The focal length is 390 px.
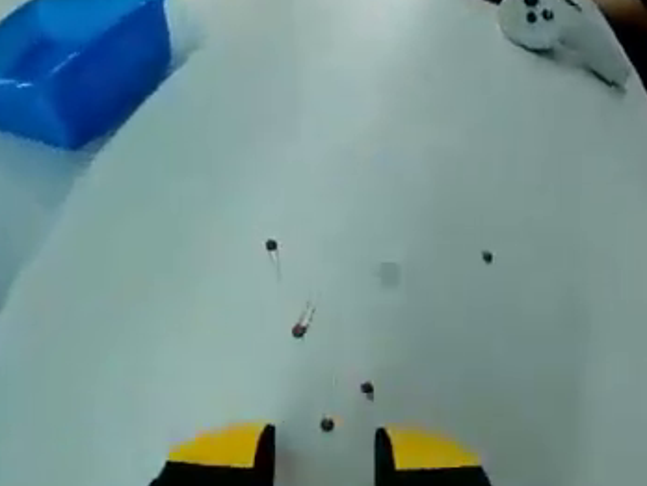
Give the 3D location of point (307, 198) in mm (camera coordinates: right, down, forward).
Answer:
(-7, -21, 181)

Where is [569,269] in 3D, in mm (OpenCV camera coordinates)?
(124, 12, 170)

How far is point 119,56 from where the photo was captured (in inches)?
7.44

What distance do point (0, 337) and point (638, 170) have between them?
40.5cm

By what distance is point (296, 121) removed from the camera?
8.21 inches

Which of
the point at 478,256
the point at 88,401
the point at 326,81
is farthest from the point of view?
the point at 326,81

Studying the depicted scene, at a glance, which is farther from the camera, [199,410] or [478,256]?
[478,256]

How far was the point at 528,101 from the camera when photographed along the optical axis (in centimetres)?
23.9

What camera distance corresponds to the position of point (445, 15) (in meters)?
0.299

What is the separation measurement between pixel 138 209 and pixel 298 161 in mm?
83

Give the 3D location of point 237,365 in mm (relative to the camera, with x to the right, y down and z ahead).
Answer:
(-32, 46, 140)

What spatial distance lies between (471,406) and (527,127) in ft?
0.590

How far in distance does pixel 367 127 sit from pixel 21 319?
20.3 cm

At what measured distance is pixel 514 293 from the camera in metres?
0.162

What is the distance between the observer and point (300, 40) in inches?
10.08

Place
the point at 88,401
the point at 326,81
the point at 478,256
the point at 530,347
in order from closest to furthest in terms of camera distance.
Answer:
1. the point at 88,401
2. the point at 530,347
3. the point at 478,256
4. the point at 326,81

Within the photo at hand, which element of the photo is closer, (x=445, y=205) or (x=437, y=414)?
(x=437, y=414)

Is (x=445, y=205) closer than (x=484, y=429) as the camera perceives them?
No

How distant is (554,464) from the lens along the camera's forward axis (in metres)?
0.122

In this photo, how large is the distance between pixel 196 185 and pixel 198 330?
0.074 metres

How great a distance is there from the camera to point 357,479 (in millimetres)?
120

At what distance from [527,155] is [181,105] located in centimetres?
20.9

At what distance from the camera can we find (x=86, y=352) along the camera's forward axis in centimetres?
13.6
